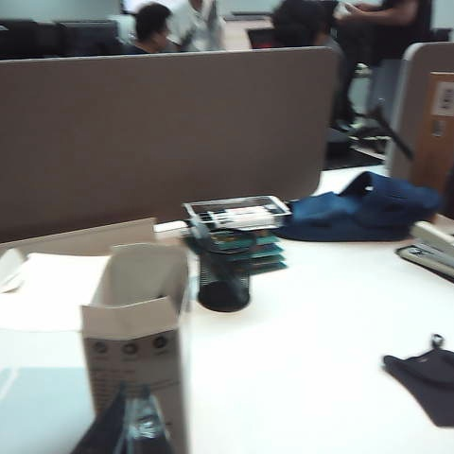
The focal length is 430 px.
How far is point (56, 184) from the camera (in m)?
0.767
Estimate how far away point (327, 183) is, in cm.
115.6
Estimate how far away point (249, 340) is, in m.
0.566
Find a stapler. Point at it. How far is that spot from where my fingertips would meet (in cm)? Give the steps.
Where the fingertips would meet: at (131, 400), depth ≈ 9.5 cm
Stapler: at (437, 251), depth ≈ 71.1 cm
Ahead = object depth - fingertip depth = 71.1 - 9.5 = 61.6 cm
Right of the fingertips ≈ 44.4 cm
Down from the fingertips ≈ 0.0 cm
Distance = √(ahead² + right² + down²) = √(61.6² + 44.4² + 0.0²) = 75.9 cm
